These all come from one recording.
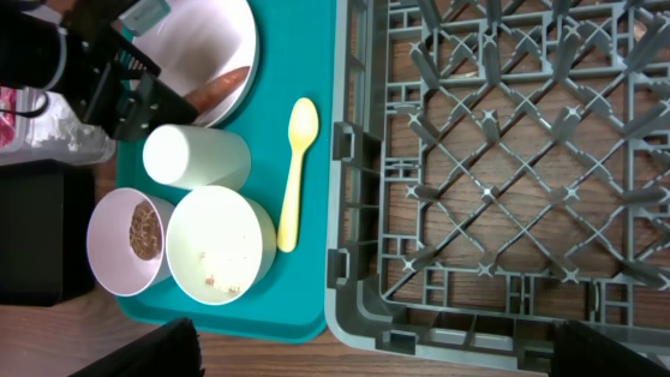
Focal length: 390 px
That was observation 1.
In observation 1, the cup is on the left.
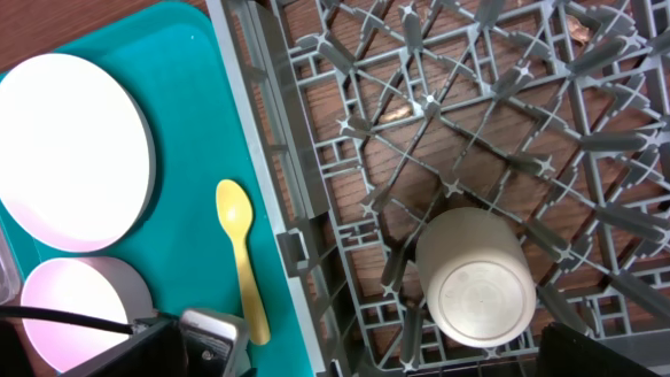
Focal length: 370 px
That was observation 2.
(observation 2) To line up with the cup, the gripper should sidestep right.
